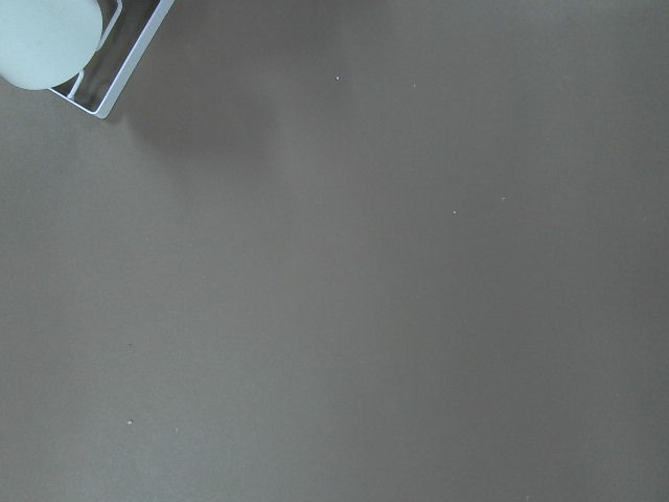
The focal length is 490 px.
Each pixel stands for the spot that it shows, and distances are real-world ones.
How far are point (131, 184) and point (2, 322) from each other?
15.4cm

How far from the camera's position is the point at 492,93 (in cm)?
37.4

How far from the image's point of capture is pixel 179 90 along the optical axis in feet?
1.248

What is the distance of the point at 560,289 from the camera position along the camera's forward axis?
14.85 inches

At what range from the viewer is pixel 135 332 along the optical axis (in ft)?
1.273

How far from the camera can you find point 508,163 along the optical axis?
14.77 inches

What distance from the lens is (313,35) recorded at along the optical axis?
14.80 inches

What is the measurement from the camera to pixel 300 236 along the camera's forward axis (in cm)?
38.2

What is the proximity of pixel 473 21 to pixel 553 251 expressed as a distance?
0.187m

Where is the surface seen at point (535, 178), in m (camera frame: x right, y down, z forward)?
(0.155, -0.058, 0.375)

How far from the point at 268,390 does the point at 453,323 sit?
0.510 ft

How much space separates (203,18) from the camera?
14.88 inches

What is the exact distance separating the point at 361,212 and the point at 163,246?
0.158 metres

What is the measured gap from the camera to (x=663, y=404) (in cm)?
37.8

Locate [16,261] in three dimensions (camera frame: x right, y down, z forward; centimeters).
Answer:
(-25.6, 0.7, 38.9)

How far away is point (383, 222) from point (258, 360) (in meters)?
0.147

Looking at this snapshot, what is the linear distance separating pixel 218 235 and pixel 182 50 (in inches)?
5.79

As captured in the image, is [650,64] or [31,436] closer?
[650,64]

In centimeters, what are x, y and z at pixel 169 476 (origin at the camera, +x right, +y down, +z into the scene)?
(-13.3, 17.9, 39.1)
